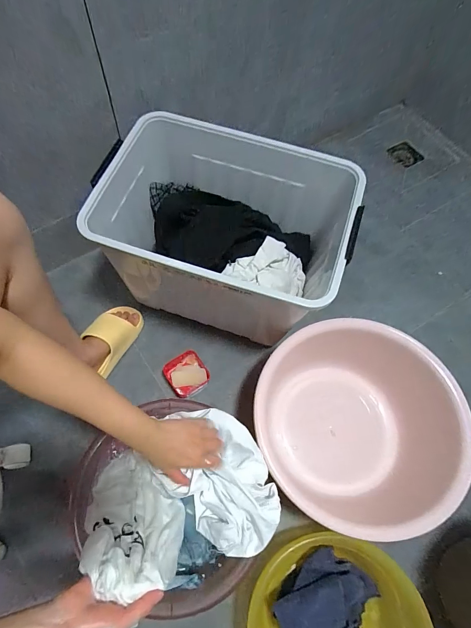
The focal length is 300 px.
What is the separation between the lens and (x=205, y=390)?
68.6cm

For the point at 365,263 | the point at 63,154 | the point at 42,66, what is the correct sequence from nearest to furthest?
the point at 42,66 < the point at 63,154 < the point at 365,263

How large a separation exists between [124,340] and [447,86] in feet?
3.869

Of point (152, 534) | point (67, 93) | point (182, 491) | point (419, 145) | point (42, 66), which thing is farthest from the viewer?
point (419, 145)

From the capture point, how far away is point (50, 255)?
76.4 centimetres

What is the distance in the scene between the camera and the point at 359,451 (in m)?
0.641

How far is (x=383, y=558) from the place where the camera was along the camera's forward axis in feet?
1.603

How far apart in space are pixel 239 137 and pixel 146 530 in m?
0.715

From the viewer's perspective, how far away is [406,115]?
1.118m

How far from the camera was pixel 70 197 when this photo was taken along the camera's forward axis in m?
0.712

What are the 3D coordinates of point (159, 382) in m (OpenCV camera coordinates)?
(-0.182, 0.166, 0.682)

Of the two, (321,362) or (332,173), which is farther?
(321,362)

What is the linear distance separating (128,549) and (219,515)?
0.153m

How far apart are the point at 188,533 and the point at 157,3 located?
2.463ft

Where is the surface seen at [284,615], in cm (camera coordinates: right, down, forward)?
(8.4, 52.9, 46.3)

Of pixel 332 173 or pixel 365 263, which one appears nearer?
pixel 332 173

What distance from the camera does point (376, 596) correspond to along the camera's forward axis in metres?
0.516

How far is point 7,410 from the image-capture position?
1.854ft

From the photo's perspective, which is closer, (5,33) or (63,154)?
(5,33)

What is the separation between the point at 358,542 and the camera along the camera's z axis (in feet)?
1.624

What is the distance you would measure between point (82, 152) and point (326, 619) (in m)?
1.022

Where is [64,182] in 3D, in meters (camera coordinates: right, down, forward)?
(-0.383, -0.277, 0.692)

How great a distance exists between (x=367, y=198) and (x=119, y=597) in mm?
1090
